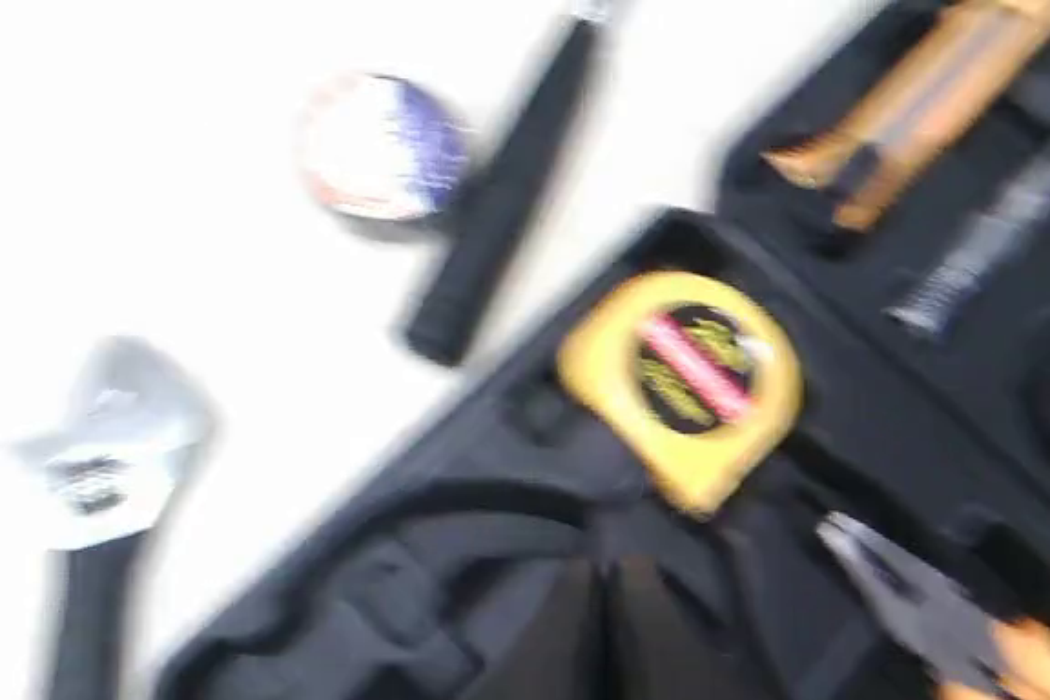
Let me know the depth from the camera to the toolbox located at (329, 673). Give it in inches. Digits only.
9.3
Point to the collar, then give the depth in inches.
No collar in this image.
